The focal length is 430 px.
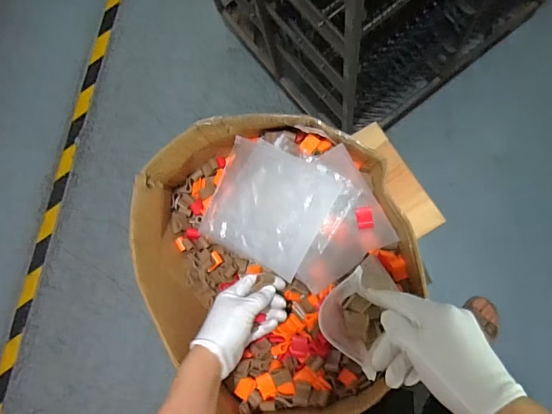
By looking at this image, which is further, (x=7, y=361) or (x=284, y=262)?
(x=7, y=361)

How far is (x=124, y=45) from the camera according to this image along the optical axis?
151.1 centimetres

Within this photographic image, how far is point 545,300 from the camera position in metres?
1.218

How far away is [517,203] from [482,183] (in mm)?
113

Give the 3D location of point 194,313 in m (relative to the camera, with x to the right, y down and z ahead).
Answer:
(-0.115, 0.151, 0.603)

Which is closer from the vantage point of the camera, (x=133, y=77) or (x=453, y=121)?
(x=453, y=121)

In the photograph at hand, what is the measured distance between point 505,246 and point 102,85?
142.5cm

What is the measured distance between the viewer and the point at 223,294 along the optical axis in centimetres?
53.5

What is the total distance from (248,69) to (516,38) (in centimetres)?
85.2

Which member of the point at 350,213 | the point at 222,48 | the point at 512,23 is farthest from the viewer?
the point at 222,48

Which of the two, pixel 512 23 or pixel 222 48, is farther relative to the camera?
pixel 222 48

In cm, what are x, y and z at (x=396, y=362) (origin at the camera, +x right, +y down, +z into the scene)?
(11.0, 14.2, 38.7)

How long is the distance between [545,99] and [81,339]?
62.52 inches

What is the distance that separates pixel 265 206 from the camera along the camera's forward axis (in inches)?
22.79

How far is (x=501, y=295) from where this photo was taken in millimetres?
1269

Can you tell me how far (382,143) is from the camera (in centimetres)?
67.0

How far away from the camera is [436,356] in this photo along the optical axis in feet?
1.115

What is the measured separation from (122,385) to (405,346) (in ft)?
3.940

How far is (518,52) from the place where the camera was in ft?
4.264

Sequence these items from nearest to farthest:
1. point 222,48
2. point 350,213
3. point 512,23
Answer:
point 350,213 → point 512,23 → point 222,48

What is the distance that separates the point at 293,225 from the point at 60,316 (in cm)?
113.4

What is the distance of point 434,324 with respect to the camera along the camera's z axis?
0.353 meters

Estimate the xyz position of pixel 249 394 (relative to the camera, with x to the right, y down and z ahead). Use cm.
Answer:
(-3.5, 24.7, 56.0)
